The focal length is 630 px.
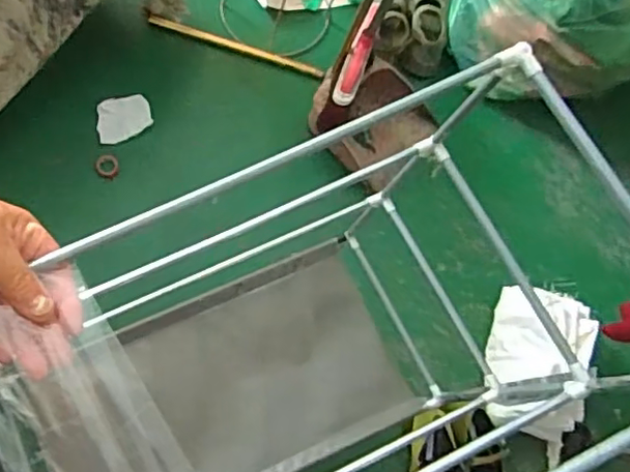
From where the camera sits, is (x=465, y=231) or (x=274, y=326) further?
(x=465, y=231)

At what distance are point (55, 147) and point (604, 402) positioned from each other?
1306mm

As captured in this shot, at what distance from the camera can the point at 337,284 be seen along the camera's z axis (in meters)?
1.032

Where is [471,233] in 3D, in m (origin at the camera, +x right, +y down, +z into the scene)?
(0.335, -0.011, 1.554)

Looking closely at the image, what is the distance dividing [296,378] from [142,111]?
79.9 centimetres

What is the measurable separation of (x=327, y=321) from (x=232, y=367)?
168mm

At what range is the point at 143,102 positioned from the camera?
4.746ft

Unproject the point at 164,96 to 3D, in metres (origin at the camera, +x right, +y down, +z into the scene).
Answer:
(-0.378, -0.346, 1.493)

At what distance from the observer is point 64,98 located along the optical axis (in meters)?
1.382

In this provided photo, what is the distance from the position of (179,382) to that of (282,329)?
174 mm

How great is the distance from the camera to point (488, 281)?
157.7cm

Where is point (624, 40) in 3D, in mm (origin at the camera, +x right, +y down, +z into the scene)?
(576, -386, 1375)

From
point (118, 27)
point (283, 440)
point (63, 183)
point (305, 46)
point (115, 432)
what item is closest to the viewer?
point (115, 432)

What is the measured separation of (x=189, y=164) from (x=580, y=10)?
32.82 inches

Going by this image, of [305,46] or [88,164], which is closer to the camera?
[88,164]

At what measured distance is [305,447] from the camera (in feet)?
3.046

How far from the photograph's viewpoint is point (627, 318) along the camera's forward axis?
48.18 inches

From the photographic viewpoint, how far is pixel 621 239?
67.75 inches

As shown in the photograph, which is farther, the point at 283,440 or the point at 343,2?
the point at 343,2

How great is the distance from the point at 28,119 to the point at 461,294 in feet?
3.578

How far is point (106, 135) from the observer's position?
1396 mm

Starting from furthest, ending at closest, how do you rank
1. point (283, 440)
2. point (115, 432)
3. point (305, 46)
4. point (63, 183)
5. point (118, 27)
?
point (305, 46), point (118, 27), point (63, 183), point (283, 440), point (115, 432)

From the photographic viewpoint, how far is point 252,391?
925mm
